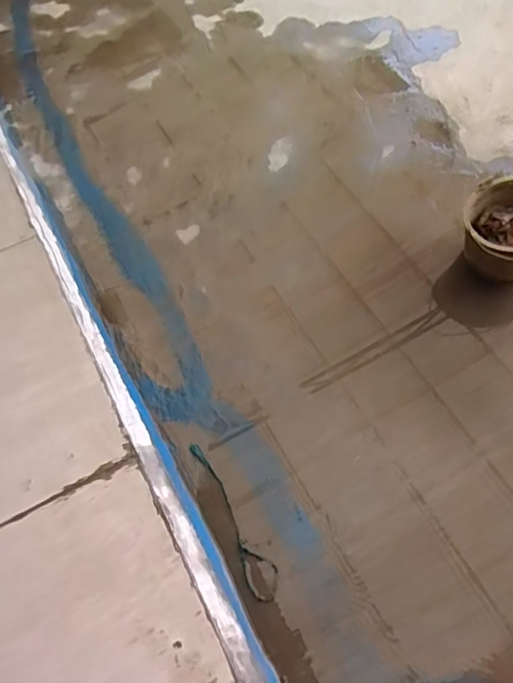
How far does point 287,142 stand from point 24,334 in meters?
1.141

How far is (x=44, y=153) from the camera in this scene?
1.847 metres

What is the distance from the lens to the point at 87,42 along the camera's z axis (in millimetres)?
2114

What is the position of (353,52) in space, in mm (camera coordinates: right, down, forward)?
(388, -1153, 2136)

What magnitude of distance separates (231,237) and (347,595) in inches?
44.73

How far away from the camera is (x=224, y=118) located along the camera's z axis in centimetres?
202.3

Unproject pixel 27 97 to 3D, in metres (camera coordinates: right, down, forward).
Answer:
(-0.860, -0.916, 2.012)

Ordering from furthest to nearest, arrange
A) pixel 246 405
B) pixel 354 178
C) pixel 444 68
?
pixel 444 68, pixel 354 178, pixel 246 405

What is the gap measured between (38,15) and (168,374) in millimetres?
1777

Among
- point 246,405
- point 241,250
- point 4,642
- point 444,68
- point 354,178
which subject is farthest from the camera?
point 444,68

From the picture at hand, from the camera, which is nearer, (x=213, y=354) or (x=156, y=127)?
(x=213, y=354)

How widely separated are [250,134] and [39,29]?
1033mm

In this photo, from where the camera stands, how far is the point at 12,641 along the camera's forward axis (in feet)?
3.725

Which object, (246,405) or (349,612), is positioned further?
(246,405)

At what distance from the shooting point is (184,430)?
4.598 ft

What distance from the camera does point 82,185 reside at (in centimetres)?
190.6

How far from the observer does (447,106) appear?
1978 mm

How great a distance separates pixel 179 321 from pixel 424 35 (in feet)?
5.642

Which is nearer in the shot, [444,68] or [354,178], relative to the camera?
[354,178]

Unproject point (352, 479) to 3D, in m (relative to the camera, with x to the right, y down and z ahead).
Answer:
(0.234, 0.337, 1.307)

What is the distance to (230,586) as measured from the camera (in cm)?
121.4

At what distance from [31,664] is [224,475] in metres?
0.558

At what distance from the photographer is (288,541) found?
4.070 feet
